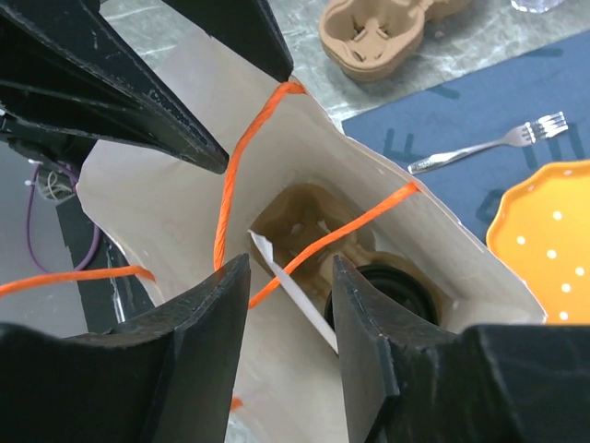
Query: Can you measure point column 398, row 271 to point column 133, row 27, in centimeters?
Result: 55.7
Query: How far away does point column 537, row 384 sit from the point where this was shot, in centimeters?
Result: 3.1
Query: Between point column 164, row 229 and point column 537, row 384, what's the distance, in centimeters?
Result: 24.9
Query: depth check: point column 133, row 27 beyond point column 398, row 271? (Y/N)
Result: Y
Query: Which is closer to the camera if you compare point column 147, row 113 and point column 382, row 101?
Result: point column 147, row 113
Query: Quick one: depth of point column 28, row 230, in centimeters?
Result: 52.3
